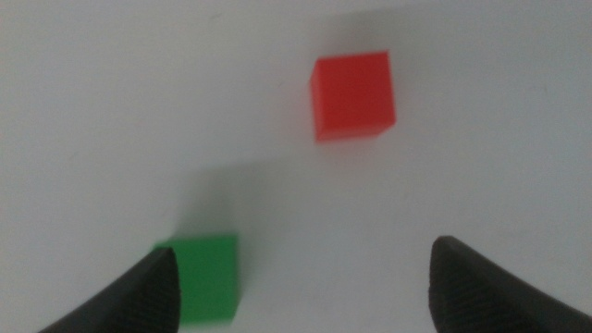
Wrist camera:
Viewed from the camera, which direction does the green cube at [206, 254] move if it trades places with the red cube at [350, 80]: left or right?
right
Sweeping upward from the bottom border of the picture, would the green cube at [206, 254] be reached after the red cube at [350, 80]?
no
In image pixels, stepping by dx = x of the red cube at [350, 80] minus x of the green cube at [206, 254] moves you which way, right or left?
right
